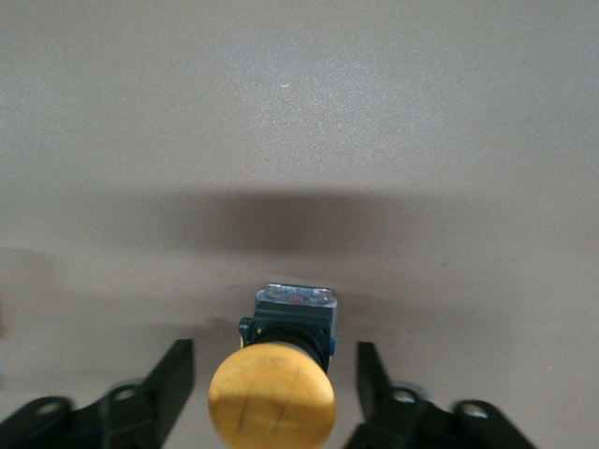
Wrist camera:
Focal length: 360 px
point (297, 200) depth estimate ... 18 cm
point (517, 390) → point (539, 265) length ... 7 cm
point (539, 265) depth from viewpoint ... 18 cm
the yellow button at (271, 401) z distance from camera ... 10 cm
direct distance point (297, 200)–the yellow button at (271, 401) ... 10 cm
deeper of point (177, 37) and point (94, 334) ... point (94, 334)
